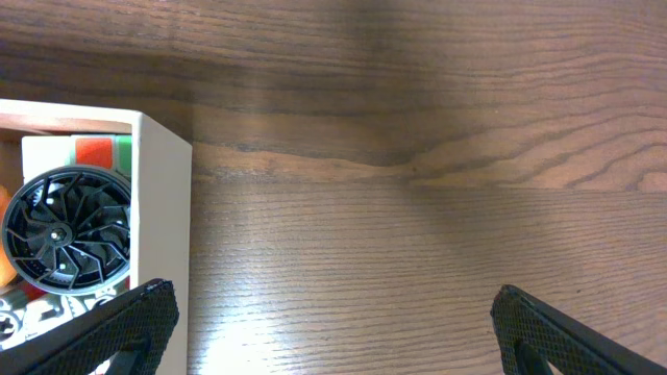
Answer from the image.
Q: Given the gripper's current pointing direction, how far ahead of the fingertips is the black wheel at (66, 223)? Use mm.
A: 40
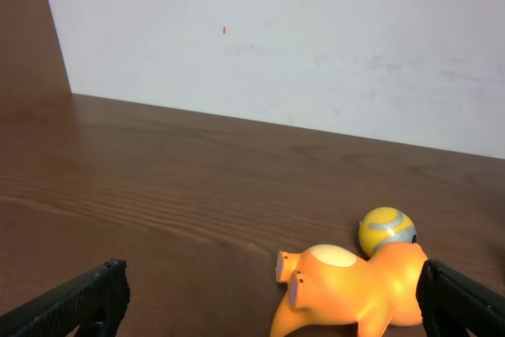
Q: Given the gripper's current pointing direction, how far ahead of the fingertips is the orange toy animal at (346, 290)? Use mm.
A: 88
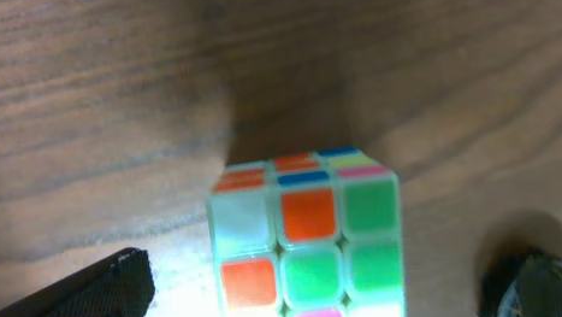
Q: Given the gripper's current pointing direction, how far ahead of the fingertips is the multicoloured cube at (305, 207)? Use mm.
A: 22
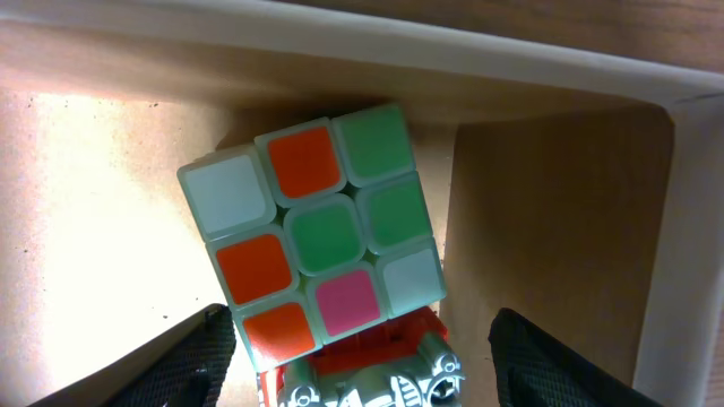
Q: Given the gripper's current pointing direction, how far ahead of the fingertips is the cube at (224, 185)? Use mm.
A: 7
